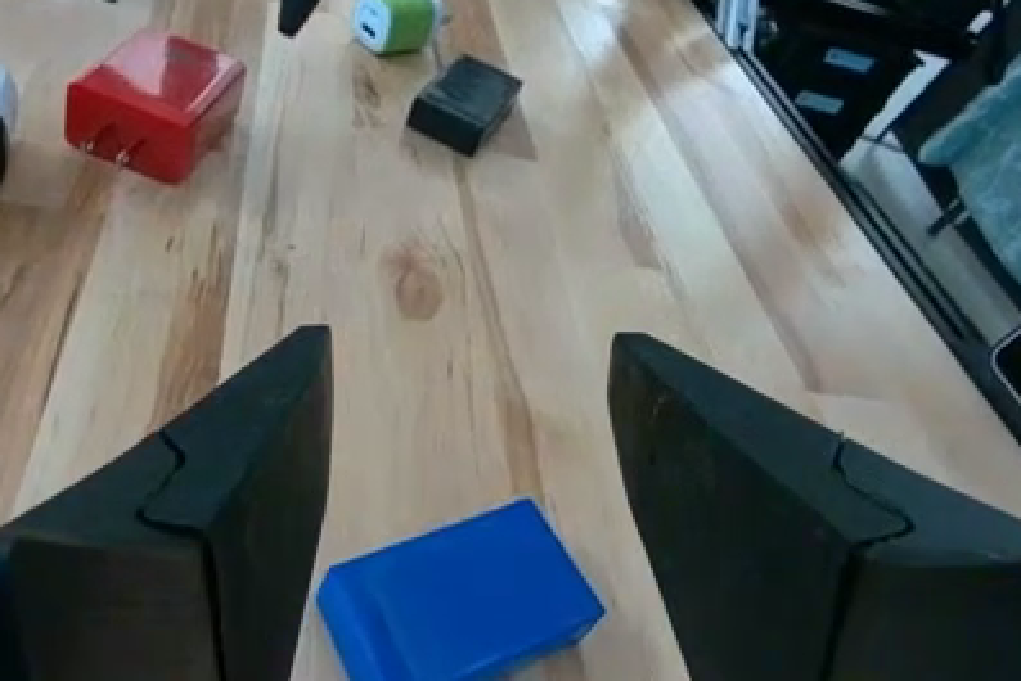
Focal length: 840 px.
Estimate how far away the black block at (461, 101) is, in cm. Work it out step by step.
Physical span ≈ 3.7 cm
Edges: (430, 85), (501, 121)
Apparent span = √((501 − 430)² + (121 − 85)²) = 80 px
Distance from the camera = focal length × physical span ÷ apparent span = 840 × 3.7 ÷ 80 = 38.9 cm
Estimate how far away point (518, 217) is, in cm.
35.4
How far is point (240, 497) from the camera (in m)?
0.07
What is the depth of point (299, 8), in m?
0.28
